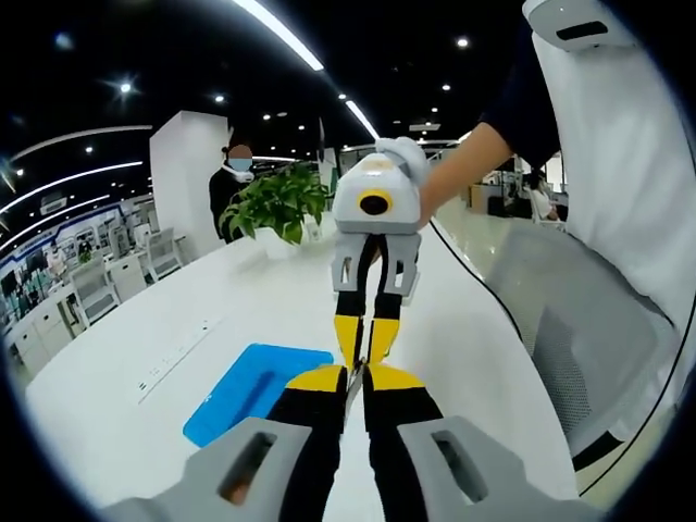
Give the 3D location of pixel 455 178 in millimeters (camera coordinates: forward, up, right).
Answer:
(258, 105, 130)

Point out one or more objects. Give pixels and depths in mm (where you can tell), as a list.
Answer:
- potted plant (276, 201): 678 mm
- standing person (235, 173)
- container (256, 387): 253 mm

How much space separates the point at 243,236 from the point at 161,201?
8.316ft

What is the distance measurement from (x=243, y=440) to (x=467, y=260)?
0.656m

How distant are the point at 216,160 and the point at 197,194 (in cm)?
70.5

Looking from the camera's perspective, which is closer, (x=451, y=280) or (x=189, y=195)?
(x=451, y=280)

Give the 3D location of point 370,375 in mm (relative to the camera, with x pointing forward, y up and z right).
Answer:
(96, -53, 8)

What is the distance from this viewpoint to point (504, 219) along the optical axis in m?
4.425

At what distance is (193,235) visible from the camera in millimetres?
2480

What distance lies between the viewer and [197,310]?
47.5 cm

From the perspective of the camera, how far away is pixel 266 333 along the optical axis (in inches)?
15.00

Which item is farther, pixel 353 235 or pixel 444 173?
pixel 444 173

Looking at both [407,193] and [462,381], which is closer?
[407,193]

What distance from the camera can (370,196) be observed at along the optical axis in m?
0.171

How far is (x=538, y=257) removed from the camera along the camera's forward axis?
32.4 centimetres

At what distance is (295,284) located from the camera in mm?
580

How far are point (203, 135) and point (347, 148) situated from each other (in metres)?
3.556

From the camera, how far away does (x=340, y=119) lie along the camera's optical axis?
4.331m
